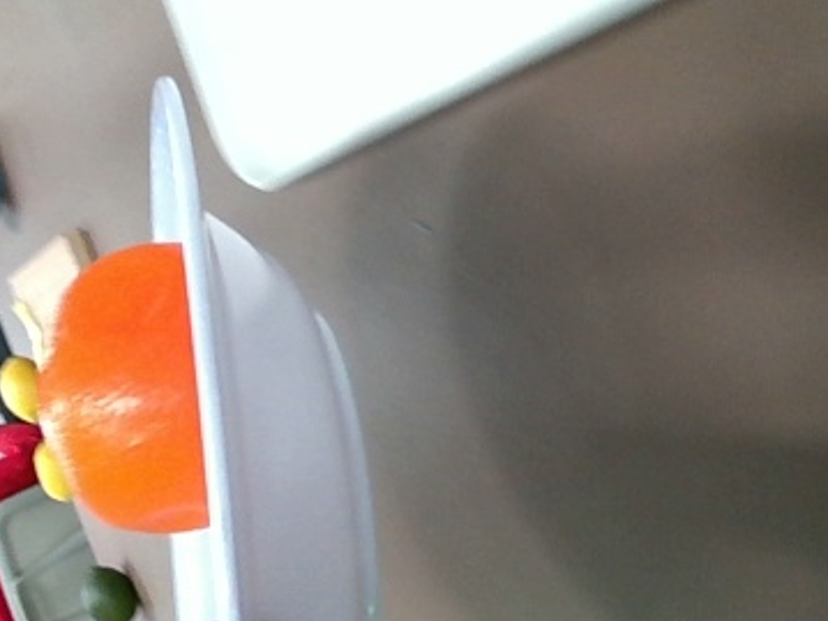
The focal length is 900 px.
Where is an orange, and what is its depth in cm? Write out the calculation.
Location: (118, 377)
Edge pixels: (104, 258), (129, 526)
Size in the image = √((129 − 104)² + (526 − 258)²) = 269 px
Real size ≈ 6.0 cm
Distance from the camera = focal length × real size / size in the image = 900 × 6.0 / 269 = 20.1 cm
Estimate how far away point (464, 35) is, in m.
0.274
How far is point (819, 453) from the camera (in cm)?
22.0
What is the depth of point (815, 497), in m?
0.226
